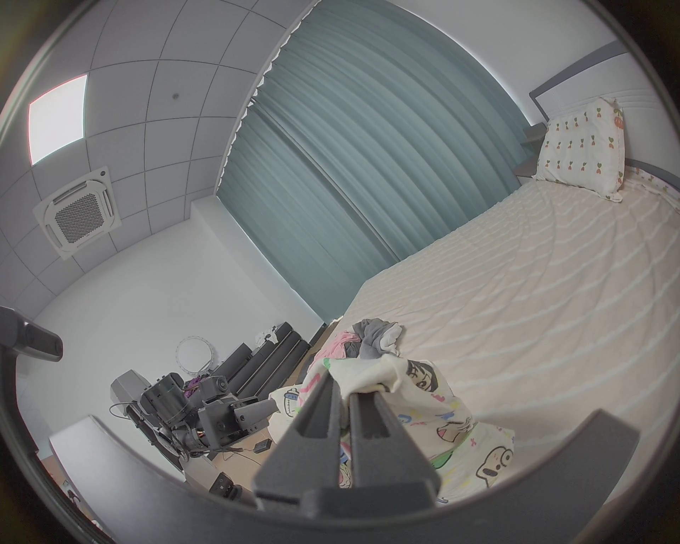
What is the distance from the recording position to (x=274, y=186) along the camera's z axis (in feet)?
6.672

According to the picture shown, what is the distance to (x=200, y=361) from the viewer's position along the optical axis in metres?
1.851

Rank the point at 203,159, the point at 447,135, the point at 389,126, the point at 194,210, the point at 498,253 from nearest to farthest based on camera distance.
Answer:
1. the point at 498,253
2. the point at 447,135
3. the point at 389,126
4. the point at 203,159
5. the point at 194,210

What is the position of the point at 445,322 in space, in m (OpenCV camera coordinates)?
(0.375, 0.178, 0.580)

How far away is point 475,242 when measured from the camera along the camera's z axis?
0.824 m

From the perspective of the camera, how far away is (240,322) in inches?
94.93

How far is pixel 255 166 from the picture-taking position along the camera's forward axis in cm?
199.0

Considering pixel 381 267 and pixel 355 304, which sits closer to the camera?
pixel 355 304

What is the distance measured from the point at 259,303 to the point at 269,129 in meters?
2.311

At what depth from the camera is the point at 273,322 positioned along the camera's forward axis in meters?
2.694

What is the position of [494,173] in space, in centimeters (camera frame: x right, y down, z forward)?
(121.6, -77.1, 105.3)

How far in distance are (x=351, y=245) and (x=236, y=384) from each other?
6.840 feet

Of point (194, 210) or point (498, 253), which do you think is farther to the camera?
point (194, 210)

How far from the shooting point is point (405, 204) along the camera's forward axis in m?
1.518

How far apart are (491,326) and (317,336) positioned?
2.575 meters

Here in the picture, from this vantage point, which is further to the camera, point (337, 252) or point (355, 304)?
point (337, 252)

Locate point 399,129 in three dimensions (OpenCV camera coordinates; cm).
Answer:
(48.7, -115.7, 121.2)

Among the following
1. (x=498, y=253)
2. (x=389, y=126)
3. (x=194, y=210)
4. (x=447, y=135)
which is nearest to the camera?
(x=498, y=253)

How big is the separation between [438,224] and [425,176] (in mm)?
430

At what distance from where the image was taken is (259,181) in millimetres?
2082

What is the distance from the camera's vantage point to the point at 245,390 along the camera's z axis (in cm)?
175.8

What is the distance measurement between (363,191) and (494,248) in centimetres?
126.3

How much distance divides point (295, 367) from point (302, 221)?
74.79 inches
